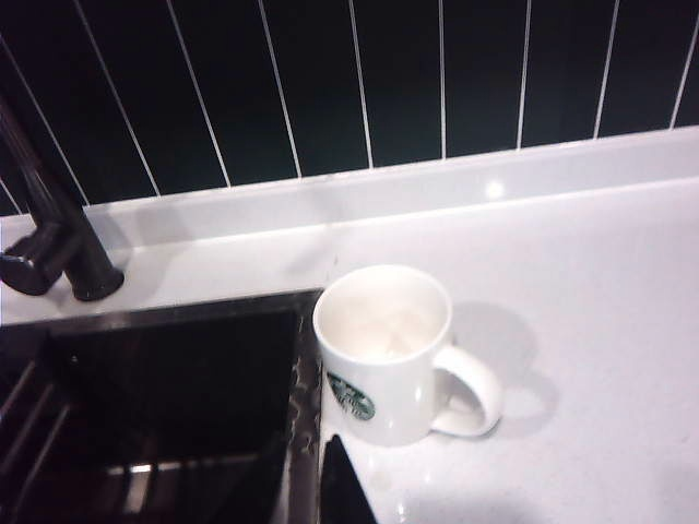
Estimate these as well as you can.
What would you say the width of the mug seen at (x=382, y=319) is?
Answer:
8.4 cm.
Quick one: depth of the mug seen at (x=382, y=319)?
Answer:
35.0 cm.
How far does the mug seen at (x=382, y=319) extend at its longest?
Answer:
11.8 cm.
